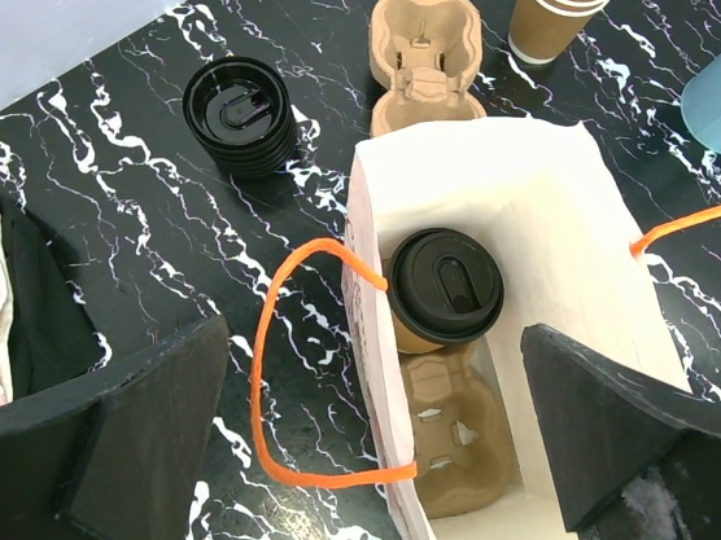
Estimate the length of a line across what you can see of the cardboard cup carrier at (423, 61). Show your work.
Real size ≈ 10.3 cm
Endpoints: (371, 63), (480, 59)
Size in the image = √((480 - 371)² + (63 - 59)²) = 109 px
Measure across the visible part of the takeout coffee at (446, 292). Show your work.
Real size ≈ 8.4 cm
Endpoints: (435, 229), (455, 344)
Size in the image = √((455 - 435)² + (344 - 229)²) = 117 px
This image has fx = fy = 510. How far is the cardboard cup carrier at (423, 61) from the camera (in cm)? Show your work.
Depth = focal length × real size / size in the image = 510 × 10.3 / 109 = 48.2 cm
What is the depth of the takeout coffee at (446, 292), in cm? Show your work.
Depth = focal length × real size / size in the image = 510 × 8.4 / 117 = 36.6 cm
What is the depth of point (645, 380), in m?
0.099
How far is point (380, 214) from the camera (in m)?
0.301
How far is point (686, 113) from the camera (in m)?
0.550
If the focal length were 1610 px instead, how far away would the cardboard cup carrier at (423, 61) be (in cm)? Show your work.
Depth = focal length × real size / size in the image = 1610 × 10.3 / 109 = 152.1 cm
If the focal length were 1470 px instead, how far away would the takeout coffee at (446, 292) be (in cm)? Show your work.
Depth = focal length × real size / size in the image = 1470 × 8.4 / 117 = 105.5 cm
